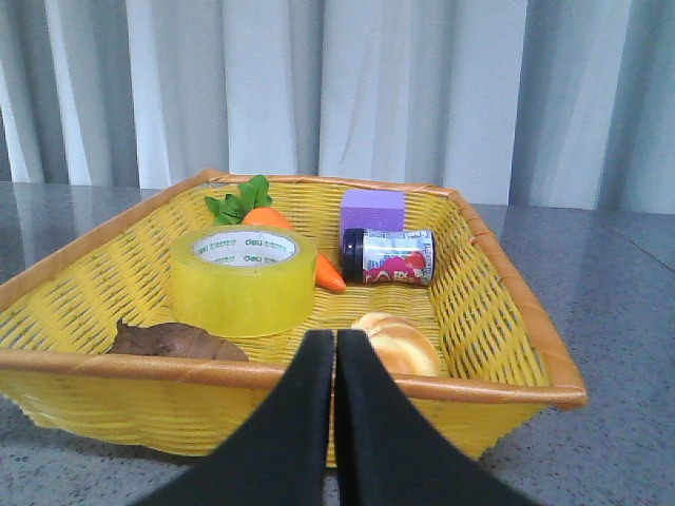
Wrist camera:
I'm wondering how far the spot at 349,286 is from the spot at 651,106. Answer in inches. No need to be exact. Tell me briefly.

I get 21 inches.

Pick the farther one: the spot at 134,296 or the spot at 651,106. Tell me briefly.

It's the spot at 651,106.

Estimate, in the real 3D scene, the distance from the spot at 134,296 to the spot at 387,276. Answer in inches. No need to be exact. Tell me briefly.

About 8 inches apart.

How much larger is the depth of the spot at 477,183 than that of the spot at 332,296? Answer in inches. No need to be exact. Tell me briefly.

Something like 12 inches.

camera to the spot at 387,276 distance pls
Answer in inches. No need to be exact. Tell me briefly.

About 17 inches.

